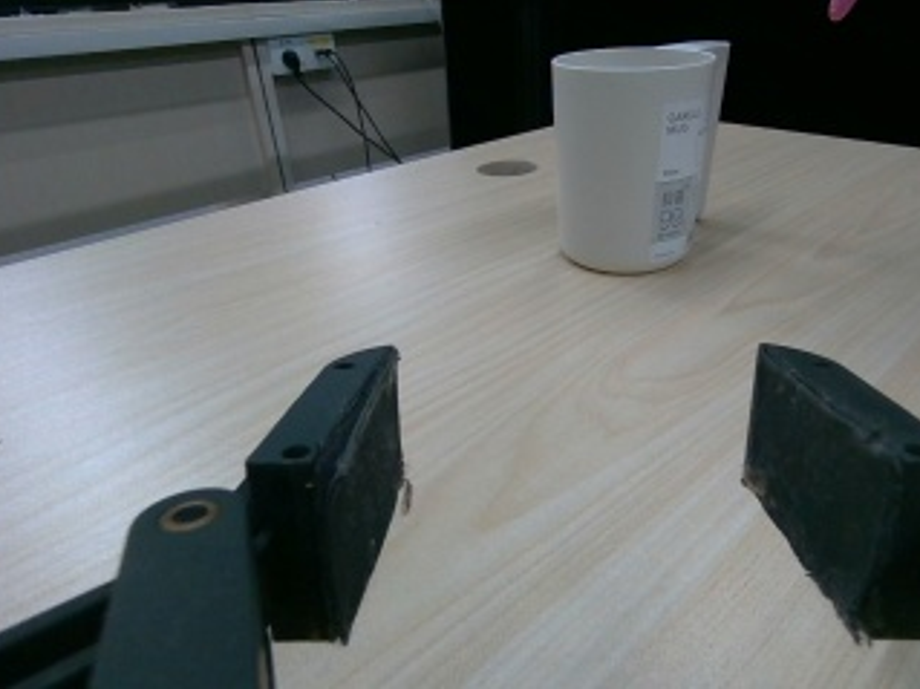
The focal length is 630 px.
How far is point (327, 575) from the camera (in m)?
0.070
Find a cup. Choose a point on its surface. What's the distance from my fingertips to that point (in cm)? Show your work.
Where the fingertips would meet: pixel (578, 384), depth ≈ 11.4 cm
Cup: pixel (633, 90), depth ≈ 26.3 cm
Ahead = object depth - fingertip depth = 26.3 - 11.4 = 14.9 cm
Right of the fingertips ≈ 3.6 cm
Down from the fingertips ≈ -11.4 cm
Total distance = sqrt(ahead^2 + right^2 + down^2) = sqrt(14.9^2 + 3.6^2 + (-11.4)^2) = 19.1 cm
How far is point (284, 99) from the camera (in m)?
1.500
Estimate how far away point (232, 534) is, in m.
0.062
